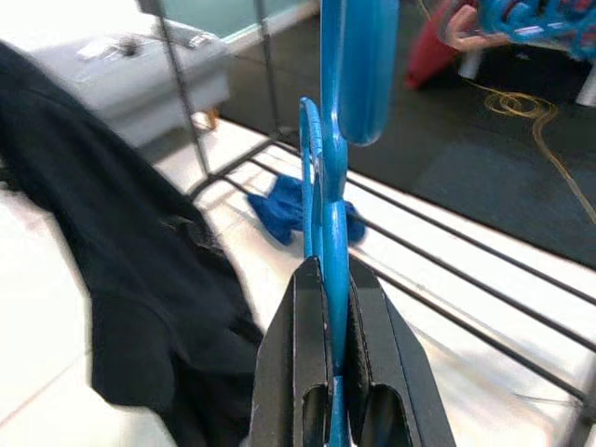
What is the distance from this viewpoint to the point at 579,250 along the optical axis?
915mm

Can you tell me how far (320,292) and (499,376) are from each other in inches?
33.50

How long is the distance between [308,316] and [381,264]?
2.940 feet

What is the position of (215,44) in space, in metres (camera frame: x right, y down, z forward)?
(-0.253, -0.525, 1.149)

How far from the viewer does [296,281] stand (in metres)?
0.09

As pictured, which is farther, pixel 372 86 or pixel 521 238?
pixel 521 238

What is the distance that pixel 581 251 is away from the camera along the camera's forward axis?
2.988 feet

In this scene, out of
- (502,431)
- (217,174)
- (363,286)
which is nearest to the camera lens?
(363,286)

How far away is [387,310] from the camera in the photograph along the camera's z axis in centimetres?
8.2

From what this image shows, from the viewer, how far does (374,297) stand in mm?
84

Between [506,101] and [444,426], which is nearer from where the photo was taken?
[444,426]

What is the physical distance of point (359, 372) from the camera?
2.74 inches

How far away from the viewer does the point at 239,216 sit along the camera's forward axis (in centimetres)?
110.3

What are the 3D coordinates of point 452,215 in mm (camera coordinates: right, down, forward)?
(415, -3, 1021)

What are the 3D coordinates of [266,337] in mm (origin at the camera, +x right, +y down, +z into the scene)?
(-6, 24, 77)

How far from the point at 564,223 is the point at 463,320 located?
1.344 feet

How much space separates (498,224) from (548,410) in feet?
1.43

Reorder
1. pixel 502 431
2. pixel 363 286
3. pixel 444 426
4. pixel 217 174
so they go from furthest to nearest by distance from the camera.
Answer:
pixel 217 174
pixel 502 431
pixel 363 286
pixel 444 426

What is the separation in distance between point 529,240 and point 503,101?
651mm

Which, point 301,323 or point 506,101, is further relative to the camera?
point 506,101

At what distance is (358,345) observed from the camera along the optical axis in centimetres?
7.2

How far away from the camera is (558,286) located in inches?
30.46
